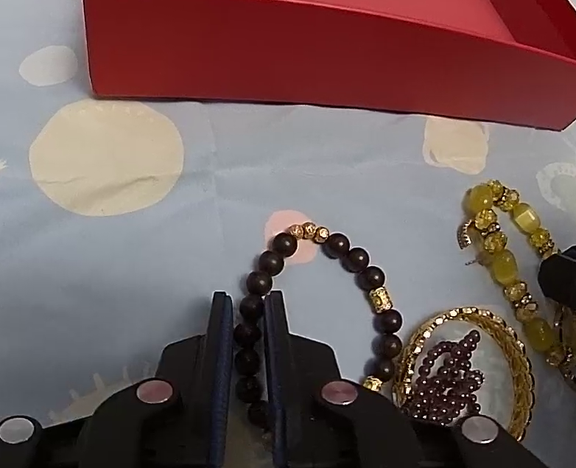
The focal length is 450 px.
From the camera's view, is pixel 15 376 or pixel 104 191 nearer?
pixel 15 376

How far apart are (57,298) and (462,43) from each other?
0.524ft

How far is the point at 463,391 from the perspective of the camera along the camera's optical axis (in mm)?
136

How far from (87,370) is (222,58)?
10.7 centimetres

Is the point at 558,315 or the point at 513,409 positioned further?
the point at 558,315

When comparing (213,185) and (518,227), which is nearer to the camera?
(213,185)

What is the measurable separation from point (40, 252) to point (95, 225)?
0.020m

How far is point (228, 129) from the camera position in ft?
0.520

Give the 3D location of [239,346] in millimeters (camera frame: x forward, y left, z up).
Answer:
(129, 14, -33)

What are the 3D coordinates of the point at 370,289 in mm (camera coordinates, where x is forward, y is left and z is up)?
(146, -27, -18)

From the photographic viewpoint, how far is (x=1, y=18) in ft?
0.501

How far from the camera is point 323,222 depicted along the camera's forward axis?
154mm

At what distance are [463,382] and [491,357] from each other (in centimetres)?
2.1

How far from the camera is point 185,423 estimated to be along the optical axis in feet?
0.246

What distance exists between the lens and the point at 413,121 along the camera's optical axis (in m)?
0.185

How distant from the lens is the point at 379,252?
0.155 meters

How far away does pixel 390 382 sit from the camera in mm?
137

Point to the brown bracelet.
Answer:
(350, 261)
